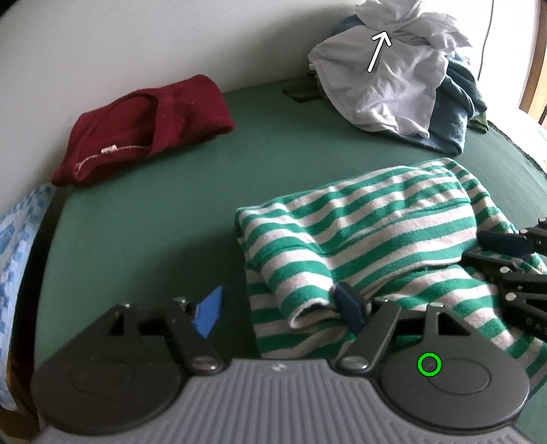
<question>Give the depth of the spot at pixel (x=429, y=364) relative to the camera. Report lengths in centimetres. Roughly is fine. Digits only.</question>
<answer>6</answer>
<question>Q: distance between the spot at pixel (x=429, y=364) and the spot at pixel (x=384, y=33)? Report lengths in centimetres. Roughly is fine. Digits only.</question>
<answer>47</answer>
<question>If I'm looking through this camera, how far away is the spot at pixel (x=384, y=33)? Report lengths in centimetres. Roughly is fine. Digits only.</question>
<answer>31</answer>
